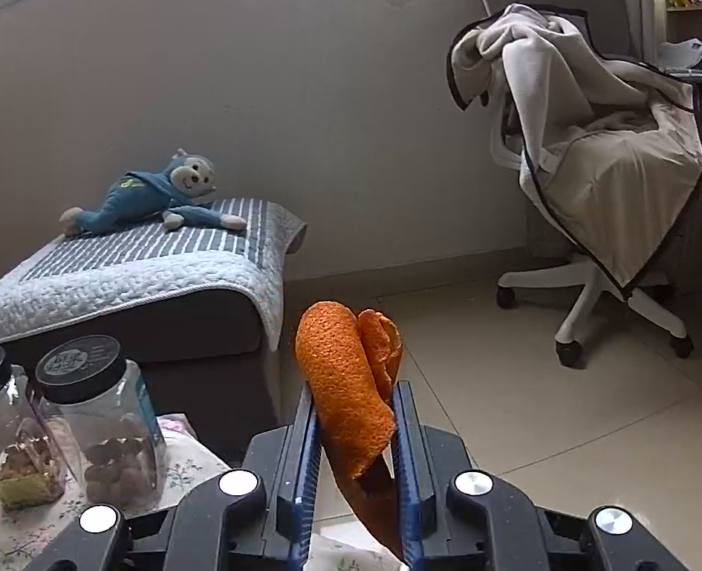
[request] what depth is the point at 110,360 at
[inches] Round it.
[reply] 14
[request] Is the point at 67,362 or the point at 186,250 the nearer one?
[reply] point at 67,362
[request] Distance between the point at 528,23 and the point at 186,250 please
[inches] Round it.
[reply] 32
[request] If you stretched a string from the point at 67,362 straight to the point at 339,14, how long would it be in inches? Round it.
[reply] 42
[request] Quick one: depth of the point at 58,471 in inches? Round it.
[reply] 16
